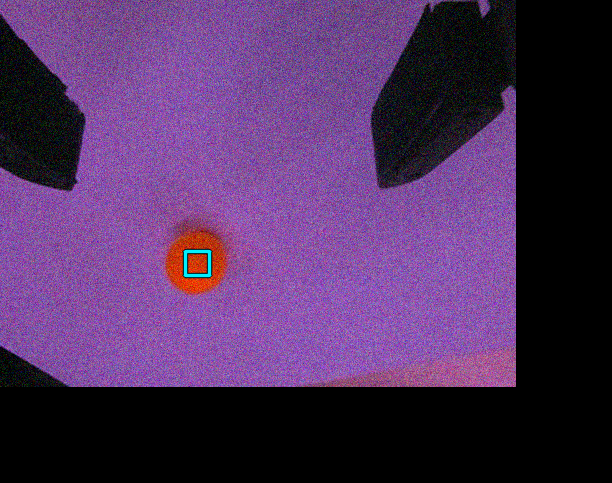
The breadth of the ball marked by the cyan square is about 0.038 m.
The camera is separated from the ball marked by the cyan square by 0.215 m.
